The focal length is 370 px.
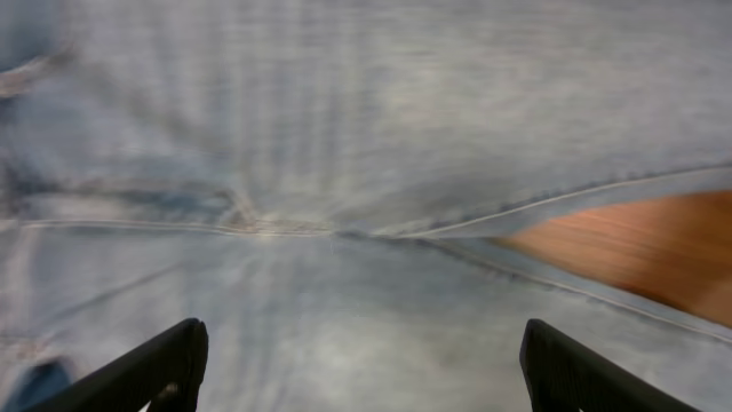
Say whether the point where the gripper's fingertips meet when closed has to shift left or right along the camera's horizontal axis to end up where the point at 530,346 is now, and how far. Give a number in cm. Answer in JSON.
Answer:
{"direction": "right", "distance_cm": 4.1}

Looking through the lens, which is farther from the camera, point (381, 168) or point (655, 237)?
point (655, 237)

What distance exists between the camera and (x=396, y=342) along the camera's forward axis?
325 mm

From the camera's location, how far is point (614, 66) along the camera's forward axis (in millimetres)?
305

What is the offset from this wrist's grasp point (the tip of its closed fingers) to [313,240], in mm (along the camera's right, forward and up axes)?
(-40, 194, 7)

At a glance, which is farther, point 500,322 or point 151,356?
point 500,322

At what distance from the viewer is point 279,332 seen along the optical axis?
0.990 ft

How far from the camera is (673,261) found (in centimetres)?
36.6

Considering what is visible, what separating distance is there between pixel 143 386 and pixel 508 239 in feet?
0.993

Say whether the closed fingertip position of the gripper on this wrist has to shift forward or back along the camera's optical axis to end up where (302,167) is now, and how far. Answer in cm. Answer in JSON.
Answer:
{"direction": "forward", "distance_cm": 17.9}

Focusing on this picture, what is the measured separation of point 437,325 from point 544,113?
0.202 m

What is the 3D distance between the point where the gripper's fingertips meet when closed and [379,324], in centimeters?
23.3

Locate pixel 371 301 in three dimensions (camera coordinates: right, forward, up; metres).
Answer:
(0.004, 0.311, -0.079)

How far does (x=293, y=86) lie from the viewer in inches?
10.26

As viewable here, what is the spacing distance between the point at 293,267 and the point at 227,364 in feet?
0.323

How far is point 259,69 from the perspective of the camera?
0.832 feet

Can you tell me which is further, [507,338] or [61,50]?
[507,338]

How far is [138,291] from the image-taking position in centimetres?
27.2

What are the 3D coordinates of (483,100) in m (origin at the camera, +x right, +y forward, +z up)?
(0.091, 0.290, 0.083)

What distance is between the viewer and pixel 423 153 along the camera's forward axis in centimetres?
29.0

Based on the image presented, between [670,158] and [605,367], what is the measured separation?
0.366 m

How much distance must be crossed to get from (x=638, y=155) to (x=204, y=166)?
366mm

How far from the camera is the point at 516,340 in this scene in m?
0.351

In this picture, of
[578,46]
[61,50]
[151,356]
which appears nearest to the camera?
[151,356]

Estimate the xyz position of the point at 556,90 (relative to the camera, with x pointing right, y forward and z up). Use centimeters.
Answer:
(15.4, 30.0, 9.4)

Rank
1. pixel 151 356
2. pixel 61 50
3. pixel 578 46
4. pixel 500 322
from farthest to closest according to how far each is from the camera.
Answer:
1. pixel 500 322
2. pixel 578 46
3. pixel 61 50
4. pixel 151 356

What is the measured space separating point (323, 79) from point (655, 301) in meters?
0.392
